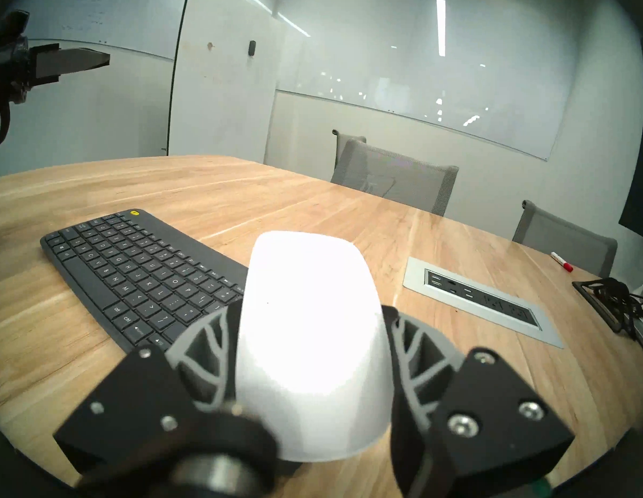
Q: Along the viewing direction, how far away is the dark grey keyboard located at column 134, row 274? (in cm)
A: 22.2
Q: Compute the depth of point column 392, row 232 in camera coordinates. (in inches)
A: 22.8
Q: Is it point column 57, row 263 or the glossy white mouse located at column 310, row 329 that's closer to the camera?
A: glossy white mouse located at column 310, row 329
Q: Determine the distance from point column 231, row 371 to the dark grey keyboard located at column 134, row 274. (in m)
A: 0.203
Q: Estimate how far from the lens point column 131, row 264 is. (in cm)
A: 23.2
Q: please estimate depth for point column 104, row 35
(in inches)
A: 45.4
